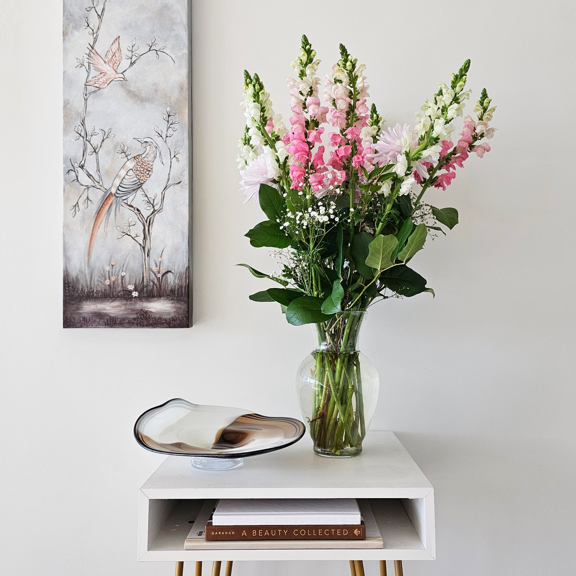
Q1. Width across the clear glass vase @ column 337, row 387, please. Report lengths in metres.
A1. I'd estimate 0.145 m.

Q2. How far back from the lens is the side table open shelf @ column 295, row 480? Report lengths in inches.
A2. Looks like 52.4 in.

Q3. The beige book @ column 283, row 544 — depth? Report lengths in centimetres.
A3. It's 129.5 cm away.

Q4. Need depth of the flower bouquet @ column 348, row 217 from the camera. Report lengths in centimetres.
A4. 138.8 cm.

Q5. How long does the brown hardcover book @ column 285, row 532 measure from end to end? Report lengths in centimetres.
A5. 25.6 cm or so.

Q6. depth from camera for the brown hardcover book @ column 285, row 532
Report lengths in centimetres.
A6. 130.1 cm, roughly.

